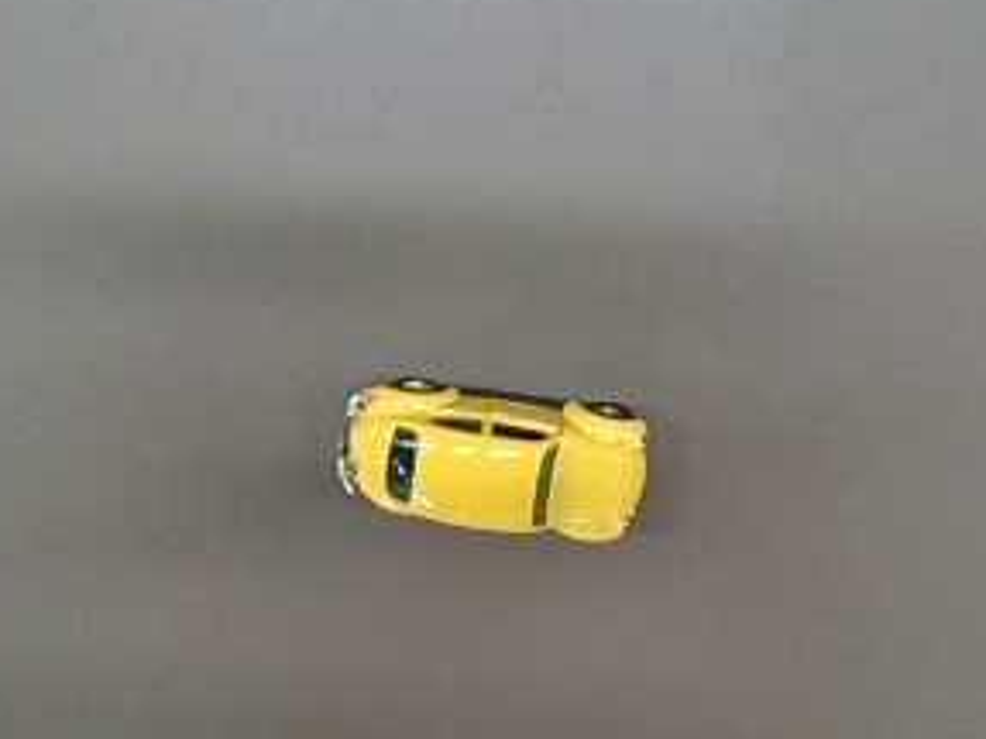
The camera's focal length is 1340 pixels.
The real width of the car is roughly 5 cm.
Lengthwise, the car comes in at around 11 cm.
